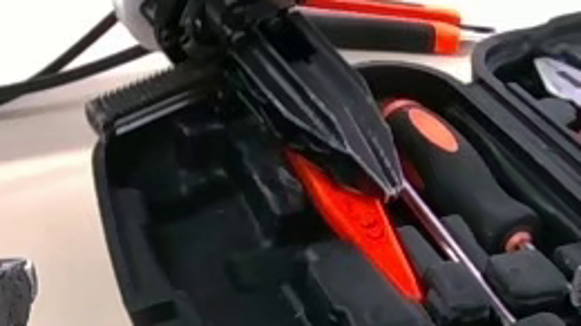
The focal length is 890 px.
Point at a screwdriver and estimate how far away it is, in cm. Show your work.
Location: (454, 179)
Endpoints: (429, 201), (478, 155)
Size in the image = √((478 − 429)² + (201 − 155)²) = 67 px
True size ≈ 2.3 cm
Depth = focal length × true size ÷ size in the image = 890 × 2.3 ÷ 67 = 30.6 cm
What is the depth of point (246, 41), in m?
0.288
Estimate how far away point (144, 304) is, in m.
0.237
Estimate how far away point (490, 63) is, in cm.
34.7
